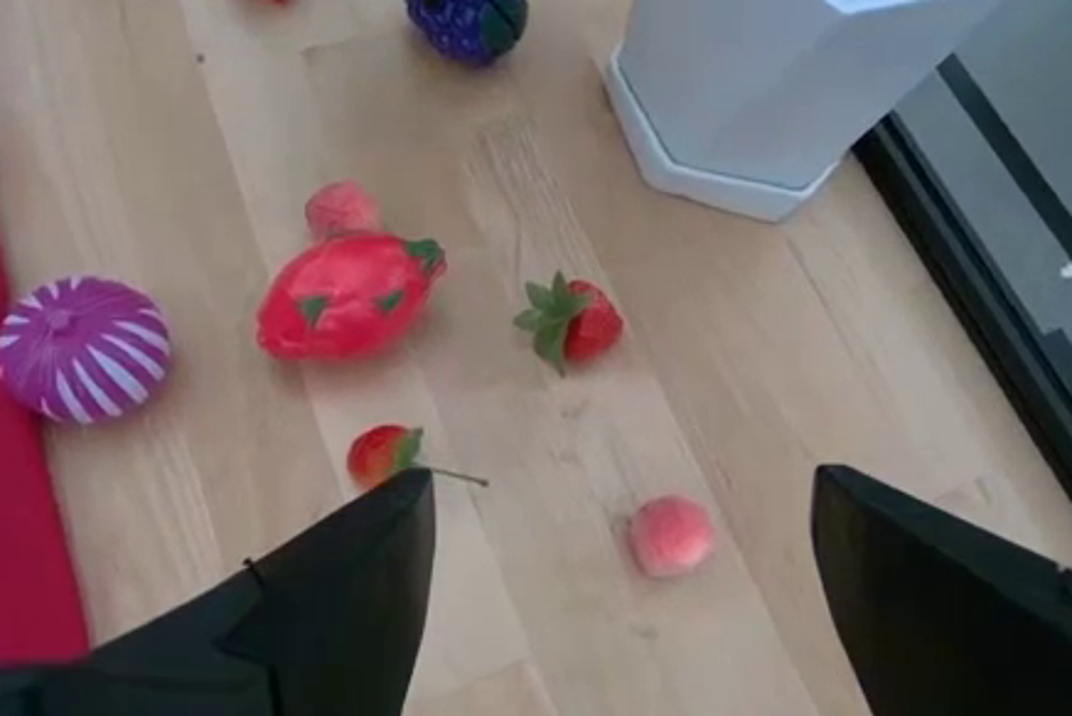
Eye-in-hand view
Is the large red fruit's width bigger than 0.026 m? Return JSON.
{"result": true}
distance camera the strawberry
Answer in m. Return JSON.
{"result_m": 0.324}
